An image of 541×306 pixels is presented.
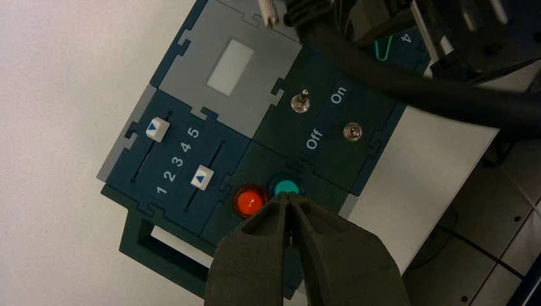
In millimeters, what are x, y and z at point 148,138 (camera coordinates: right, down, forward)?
(-112, -14, 253)

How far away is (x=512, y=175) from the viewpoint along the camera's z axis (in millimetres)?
453

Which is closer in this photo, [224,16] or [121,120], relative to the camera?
[224,16]

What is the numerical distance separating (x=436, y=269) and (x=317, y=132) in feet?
1.240

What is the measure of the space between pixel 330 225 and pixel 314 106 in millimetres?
172

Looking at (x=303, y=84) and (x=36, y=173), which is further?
(x=36, y=173)

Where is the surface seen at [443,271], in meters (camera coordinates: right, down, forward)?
(0.283, 0.192, 0.448)

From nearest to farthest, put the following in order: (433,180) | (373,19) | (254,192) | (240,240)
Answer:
1. (240,240)
2. (373,19)
3. (254,192)
4. (433,180)

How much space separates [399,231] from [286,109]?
0.208 meters

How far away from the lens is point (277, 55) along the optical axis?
25.5 centimetres

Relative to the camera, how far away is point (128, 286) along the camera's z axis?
1.107ft

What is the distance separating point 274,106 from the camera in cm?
25.3

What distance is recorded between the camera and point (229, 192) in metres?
0.250

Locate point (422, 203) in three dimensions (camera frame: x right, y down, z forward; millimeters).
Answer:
(184, 60, 332)

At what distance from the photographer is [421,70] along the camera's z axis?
0.822ft

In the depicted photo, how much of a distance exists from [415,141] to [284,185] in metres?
0.192

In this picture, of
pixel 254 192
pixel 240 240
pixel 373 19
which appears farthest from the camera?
pixel 254 192

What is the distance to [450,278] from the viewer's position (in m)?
0.435

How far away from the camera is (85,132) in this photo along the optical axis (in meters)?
0.343

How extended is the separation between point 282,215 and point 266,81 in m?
0.175

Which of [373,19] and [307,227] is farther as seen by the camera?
[373,19]

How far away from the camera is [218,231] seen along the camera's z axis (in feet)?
0.817

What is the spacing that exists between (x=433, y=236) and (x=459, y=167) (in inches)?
8.28
